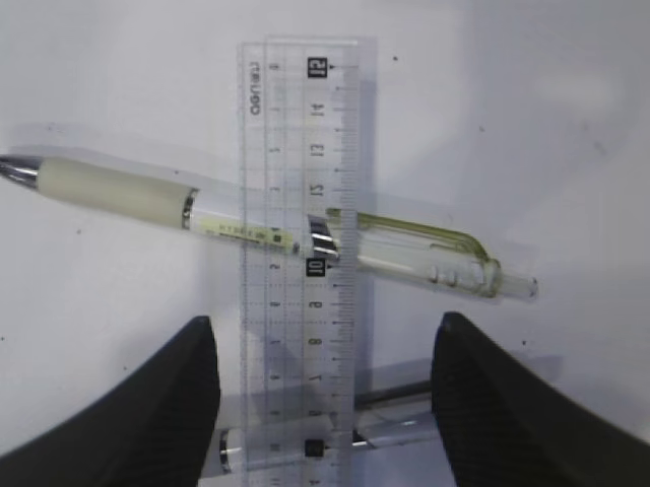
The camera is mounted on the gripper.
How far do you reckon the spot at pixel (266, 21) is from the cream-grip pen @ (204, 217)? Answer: My estimate is 0.055 m.
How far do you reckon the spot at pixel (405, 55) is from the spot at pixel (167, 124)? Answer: My estimate is 0.068 m.
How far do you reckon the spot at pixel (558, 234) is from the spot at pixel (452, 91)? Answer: My estimate is 0.050 m.
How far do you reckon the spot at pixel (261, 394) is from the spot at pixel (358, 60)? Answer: My estimate is 0.091 m.
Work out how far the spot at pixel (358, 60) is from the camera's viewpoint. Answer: It's 0.124 m away.
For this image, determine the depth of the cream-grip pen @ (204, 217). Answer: I'd estimate 0.131 m.
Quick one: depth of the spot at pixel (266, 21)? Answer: Maybe 0.134 m.
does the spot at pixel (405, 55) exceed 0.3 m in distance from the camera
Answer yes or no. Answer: no
